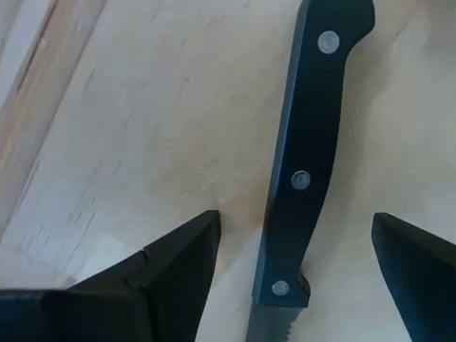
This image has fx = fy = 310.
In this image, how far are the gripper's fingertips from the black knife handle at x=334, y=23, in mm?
~66 millimeters
